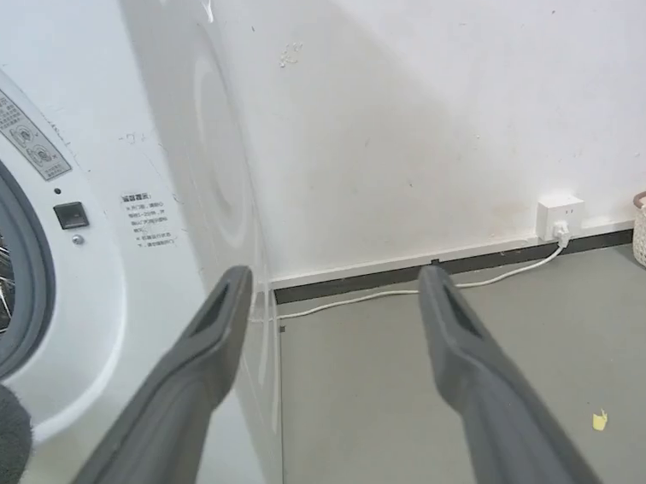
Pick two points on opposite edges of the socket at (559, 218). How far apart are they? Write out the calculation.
Physical span ~ 10.4 cm
Opposite edges: (537, 218), (583, 218)
Span in pixels = 583 - 537 = 46 px
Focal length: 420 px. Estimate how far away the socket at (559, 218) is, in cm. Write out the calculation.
Depth = focal length * physical span / span in pixels = 420 * 10.4 / 46 = 95.0 cm
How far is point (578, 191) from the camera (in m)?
0.958
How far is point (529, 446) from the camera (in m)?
0.065
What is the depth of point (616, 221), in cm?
100.3
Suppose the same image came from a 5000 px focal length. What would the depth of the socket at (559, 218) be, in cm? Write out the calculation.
Depth = focal length * physical span / span in pixels = 5000 * 10.4 / 46 = 1130.4 cm
